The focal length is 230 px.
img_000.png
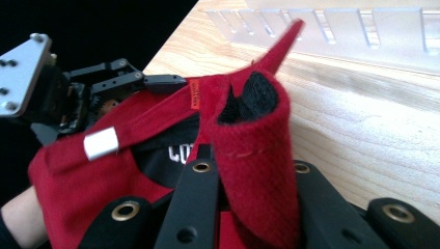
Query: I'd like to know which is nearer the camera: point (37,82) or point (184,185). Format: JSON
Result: {"estimate": "point (184,185)"}
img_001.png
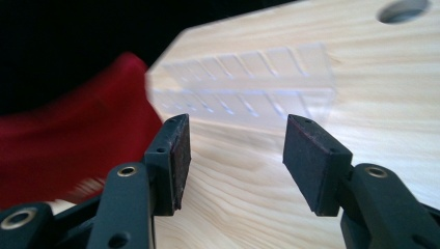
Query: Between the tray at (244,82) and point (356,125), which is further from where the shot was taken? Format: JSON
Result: {"estimate": "tray at (244,82)"}
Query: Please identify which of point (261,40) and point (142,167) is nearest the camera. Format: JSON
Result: {"estimate": "point (142,167)"}
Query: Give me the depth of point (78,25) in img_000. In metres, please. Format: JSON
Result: {"estimate_m": 0.826}
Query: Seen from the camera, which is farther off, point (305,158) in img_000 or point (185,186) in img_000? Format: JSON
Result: {"estimate": "point (305,158) in img_000"}
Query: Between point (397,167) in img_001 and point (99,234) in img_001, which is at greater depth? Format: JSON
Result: {"estimate": "point (397,167) in img_001"}
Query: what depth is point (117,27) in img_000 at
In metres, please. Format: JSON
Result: {"estimate_m": 0.869}
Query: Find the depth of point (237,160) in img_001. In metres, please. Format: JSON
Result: {"estimate_m": 0.276}
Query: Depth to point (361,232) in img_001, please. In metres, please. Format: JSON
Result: {"estimate_m": 0.064}
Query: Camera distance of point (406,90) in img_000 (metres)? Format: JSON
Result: {"estimate_m": 0.186}
